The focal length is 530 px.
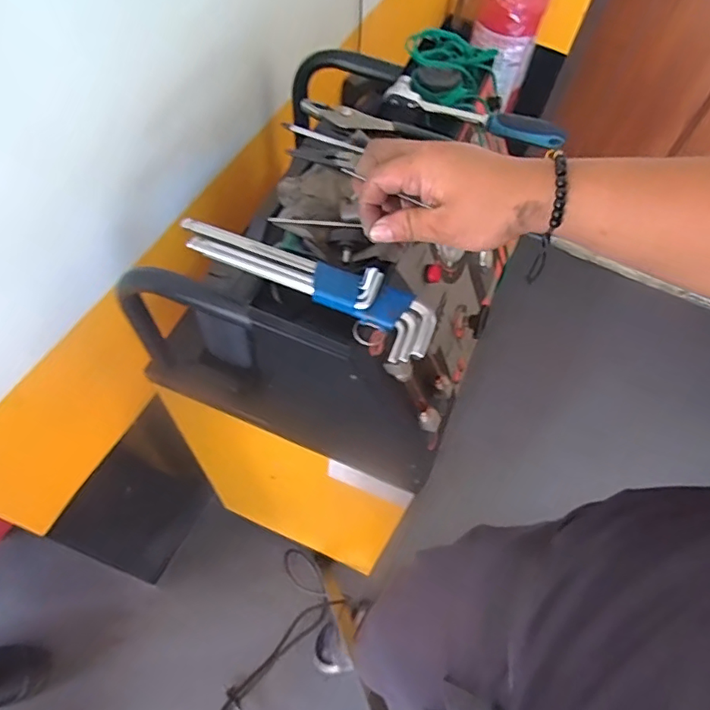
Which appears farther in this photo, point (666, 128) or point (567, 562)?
point (666, 128)

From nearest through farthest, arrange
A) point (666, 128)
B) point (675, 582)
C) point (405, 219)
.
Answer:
point (675, 582) < point (405, 219) < point (666, 128)

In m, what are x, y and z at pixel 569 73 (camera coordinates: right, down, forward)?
(0.548, -0.721, 1.362)

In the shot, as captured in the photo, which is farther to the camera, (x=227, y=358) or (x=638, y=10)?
(x=638, y=10)

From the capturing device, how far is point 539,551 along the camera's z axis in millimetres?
463

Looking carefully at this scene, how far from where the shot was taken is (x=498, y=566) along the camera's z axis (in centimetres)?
49.5

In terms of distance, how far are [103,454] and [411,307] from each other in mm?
549

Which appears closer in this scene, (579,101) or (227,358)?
(227,358)

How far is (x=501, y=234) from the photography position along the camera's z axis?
0.35 metres

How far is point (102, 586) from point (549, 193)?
4.147ft

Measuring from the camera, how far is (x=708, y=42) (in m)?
1.19

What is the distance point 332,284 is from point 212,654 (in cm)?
109.0

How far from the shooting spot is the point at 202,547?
124.4cm

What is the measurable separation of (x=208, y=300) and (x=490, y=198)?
0.26 m

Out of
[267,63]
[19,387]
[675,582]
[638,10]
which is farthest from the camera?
[638,10]

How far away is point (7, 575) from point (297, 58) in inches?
48.34

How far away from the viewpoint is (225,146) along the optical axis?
0.78 meters

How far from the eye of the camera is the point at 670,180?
0.33 metres

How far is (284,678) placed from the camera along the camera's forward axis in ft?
3.73

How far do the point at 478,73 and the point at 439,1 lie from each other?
88.1 cm

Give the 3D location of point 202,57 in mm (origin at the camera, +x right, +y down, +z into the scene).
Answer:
(-210, -411, 735)

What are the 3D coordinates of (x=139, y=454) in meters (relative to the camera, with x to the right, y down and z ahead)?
(-0.417, 0.194, 1.033)

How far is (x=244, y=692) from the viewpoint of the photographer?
1.12m
